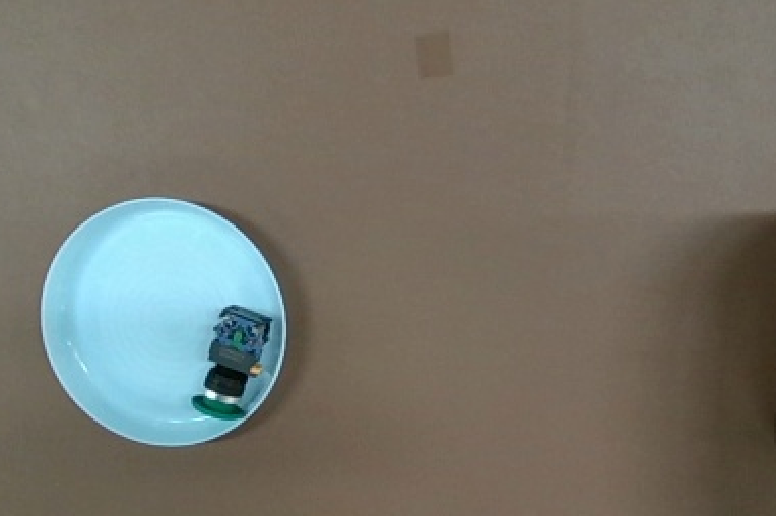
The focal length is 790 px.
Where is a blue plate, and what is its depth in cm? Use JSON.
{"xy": [126, 328], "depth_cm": 59.3}
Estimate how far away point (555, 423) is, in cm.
57.9
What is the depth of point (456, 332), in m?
0.57
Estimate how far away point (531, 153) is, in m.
0.55
